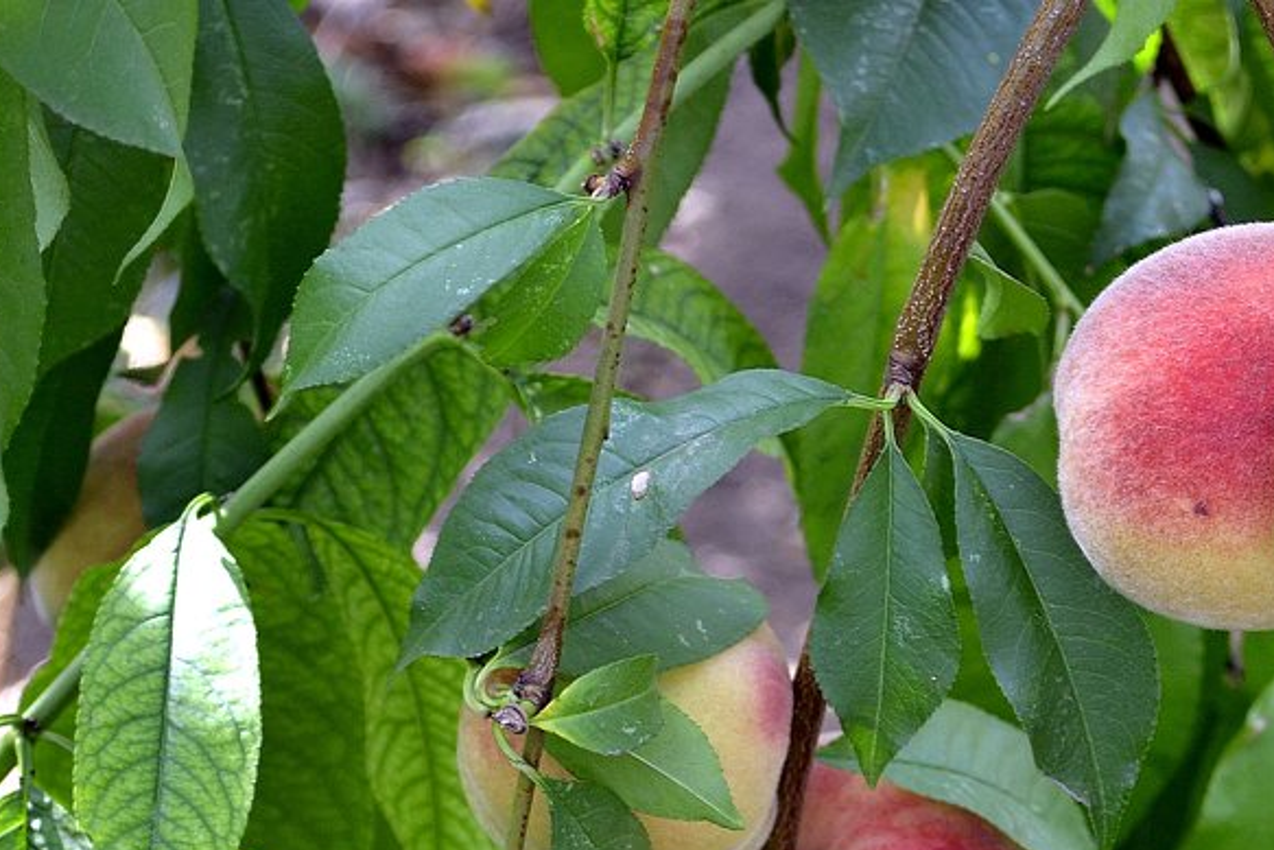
(1) How far does the camera sit from the peach located at (x=1198, y=422)? No need to be exact.
Solution: Around 62 centimeters.
(2) How far does the camera sit from the spot at pixel (x=1122, y=71)? No need to be exact.
Solution: Around 85 centimeters.
(3) How far does the camera sit from the spot at pixel (x=331, y=682)? No need to be exact.
Solution: Around 80 centimeters.
(4) How far does the camera sit from the spot at pixel (x=864, y=9)? No need to be exact.
Solution: Around 74 centimeters.
